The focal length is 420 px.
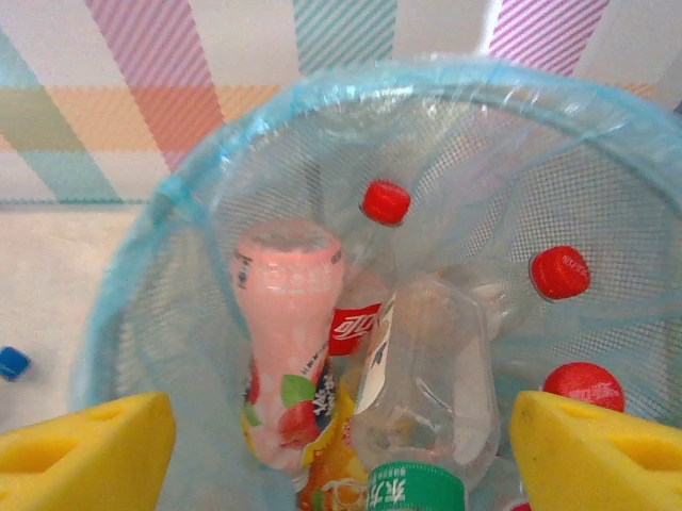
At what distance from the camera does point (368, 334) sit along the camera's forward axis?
0.312 m

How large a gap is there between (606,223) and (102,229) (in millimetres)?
540

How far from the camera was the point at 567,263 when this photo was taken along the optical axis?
236 mm

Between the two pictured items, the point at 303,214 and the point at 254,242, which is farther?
the point at 303,214

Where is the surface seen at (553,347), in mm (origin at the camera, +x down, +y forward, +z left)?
(56, 255, -134)

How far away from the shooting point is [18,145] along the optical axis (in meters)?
0.488

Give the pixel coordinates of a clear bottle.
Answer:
[426, 373]

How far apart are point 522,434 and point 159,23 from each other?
41.5cm

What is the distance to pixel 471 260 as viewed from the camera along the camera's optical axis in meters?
0.301

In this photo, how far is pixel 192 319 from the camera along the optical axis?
20.6 cm

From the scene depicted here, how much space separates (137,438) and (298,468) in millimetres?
240

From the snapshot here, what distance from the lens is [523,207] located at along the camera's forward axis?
0.253m

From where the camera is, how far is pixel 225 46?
0.381 metres

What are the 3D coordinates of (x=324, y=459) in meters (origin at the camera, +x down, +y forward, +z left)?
(0.150, 0.308, 0.008)

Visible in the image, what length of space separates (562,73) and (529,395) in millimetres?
416

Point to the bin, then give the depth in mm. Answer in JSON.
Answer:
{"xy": [320, 80], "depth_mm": 215}

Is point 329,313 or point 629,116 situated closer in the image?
point 629,116

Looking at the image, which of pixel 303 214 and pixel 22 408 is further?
pixel 22 408

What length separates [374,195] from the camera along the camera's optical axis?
0.908 ft
